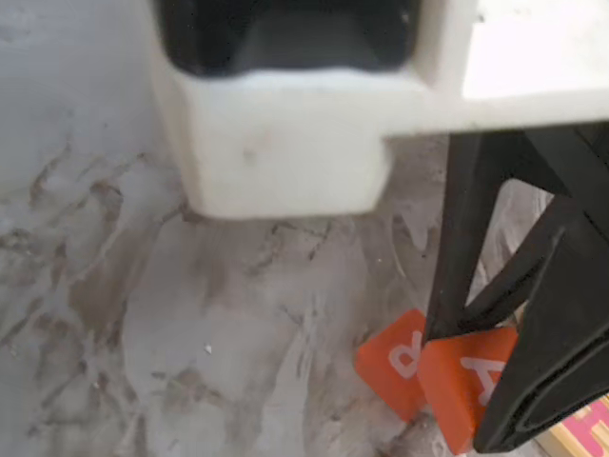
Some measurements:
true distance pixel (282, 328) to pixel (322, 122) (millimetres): 184
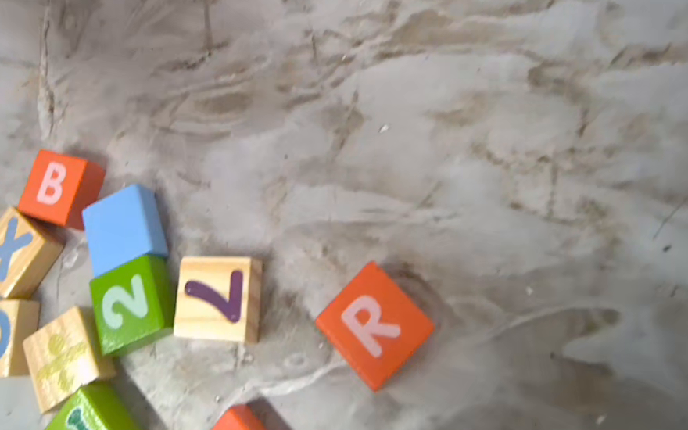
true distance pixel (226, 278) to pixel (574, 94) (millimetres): 145
